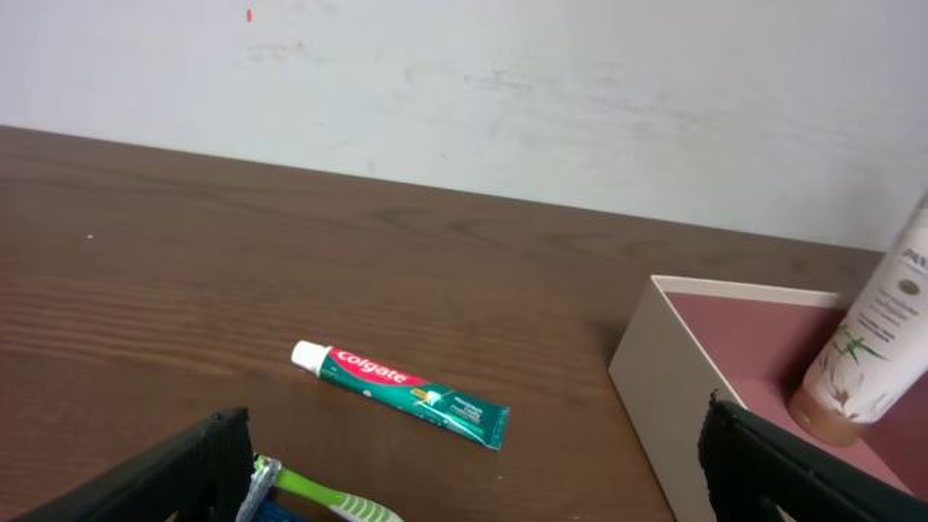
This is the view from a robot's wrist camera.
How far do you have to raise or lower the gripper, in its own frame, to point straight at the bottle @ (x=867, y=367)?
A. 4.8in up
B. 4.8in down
B. 4.8in down
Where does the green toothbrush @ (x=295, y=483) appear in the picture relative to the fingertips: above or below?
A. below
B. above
A. below
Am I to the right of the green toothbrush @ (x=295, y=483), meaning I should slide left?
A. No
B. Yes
B. Yes
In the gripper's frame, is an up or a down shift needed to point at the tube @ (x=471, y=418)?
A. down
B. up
A. down
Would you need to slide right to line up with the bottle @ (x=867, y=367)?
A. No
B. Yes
B. Yes
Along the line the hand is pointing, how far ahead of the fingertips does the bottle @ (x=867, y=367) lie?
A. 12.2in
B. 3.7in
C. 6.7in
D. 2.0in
C. 6.7in
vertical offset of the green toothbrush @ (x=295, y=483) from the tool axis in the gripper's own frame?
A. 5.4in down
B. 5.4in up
A. 5.4in down
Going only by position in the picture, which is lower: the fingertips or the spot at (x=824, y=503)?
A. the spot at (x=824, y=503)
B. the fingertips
A. the spot at (x=824, y=503)
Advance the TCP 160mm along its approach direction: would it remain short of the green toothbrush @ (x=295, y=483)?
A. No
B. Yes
A. No
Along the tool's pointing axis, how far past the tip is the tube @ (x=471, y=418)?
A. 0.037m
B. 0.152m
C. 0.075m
B. 0.152m
